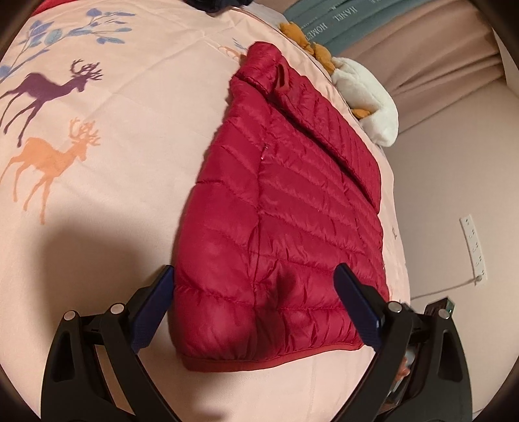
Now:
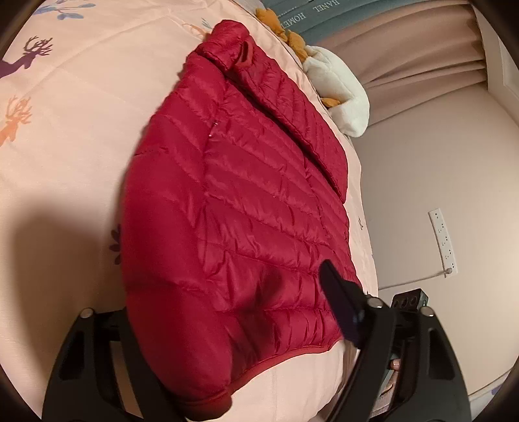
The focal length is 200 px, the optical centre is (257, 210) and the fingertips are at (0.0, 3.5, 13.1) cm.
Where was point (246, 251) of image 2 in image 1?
[296, 259]
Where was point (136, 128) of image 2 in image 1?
[200, 152]
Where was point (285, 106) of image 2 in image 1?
[322, 126]
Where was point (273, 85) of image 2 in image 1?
[309, 106]
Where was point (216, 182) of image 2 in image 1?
[270, 200]
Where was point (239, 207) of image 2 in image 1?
[290, 221]
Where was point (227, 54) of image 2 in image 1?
[266, 78]
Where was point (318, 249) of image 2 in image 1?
[356, 257]
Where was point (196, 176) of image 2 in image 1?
[250, 198]
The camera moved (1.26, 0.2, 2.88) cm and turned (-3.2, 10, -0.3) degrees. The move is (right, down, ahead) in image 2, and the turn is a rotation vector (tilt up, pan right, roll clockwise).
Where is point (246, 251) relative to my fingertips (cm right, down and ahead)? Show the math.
In image 1: (296, 259)
Lens distortion: too large to triangulate
Depth ≈ 12.9 cm
Right of the camera = (x - centre x) × depth / focal length = (246 - 257) × 12.9 / 200 = -0.7 cm
Down from the camera = (y - centre y) × depth / focal length = (251 - 210) × 12.9 / 200 = 2.6 cm
Offset = (right, down, depth) - fingertips = (-0.7, 2.6, 12.9) - (0.0, 3.5, 13.1) = (-0.7, -0.9, -0.2) cm
Would closing now pinch that exact spot? yes
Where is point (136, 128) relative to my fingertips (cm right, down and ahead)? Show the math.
In image 1: (200, 152)
Lens distortion: too large to triangulate
Depth ≈ 11.6 cm
Right of the camera ≈ -8.7 cm
Down from the camera ≈ -6.0 cm
Offset = (right, down, depth) - fingertips = (-8.7, -6.0, 11.6) - (0.0, 3.5, 13.1) = (-8.7, -9.5, -1.5) cm
Would closing now pinch that exact spot? no
